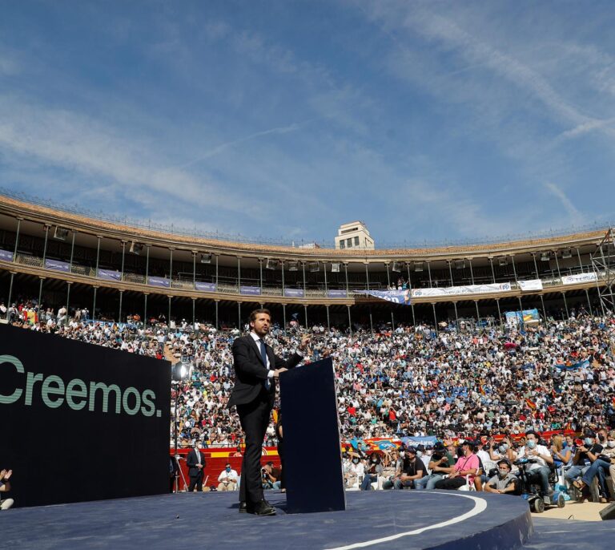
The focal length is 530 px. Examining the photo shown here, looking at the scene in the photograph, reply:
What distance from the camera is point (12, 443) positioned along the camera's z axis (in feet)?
21.9

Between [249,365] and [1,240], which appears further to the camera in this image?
[1,240]

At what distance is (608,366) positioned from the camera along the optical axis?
2709 cm

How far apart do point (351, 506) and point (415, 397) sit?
23164 mm

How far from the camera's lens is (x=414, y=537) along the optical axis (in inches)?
113

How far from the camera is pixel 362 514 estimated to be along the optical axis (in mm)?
4219

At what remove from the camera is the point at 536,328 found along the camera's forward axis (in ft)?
121

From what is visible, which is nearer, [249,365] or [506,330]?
[249,365]

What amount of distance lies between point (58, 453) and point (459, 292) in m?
37.1

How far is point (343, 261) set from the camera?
4175 centimetres

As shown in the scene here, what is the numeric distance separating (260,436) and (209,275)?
120 ft

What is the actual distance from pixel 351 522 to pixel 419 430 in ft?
68.9

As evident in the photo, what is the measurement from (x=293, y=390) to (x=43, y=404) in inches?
157

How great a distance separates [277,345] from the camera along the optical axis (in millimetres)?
33625

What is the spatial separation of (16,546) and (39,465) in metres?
4.05

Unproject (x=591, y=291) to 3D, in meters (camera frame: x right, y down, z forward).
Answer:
(22.10, 1.28, 41.38)

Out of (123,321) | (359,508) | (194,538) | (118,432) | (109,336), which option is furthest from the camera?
(123,321)

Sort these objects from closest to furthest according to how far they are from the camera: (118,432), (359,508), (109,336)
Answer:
1. (359,508)
2. (118,432)
3. (109,336)

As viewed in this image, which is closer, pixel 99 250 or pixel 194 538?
pixel 194 538

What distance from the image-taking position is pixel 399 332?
38812 mm

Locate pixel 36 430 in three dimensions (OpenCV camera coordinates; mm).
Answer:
(-3550, 2029, 6961)

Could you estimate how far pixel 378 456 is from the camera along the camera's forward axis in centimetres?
1333

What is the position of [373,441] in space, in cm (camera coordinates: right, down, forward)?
(272, 683, 2186)
